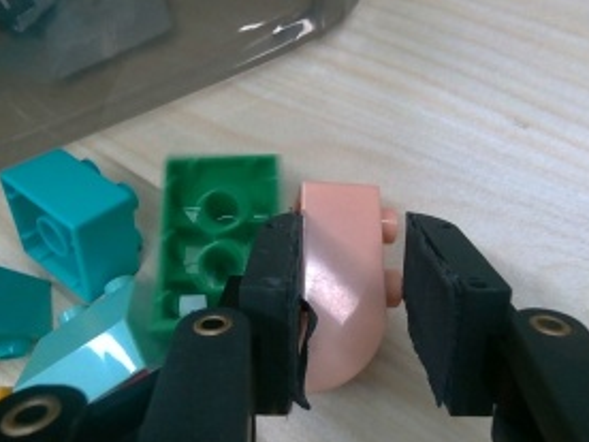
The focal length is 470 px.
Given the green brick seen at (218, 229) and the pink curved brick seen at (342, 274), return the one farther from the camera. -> The green brick.
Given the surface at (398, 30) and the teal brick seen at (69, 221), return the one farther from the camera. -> The surface at (398, 30).
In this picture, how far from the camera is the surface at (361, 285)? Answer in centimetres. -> 9.5 cm.
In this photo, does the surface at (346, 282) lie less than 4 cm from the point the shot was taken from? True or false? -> False.
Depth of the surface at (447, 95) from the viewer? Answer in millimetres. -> 150 mm.
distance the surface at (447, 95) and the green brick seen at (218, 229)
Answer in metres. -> 0.087 m.
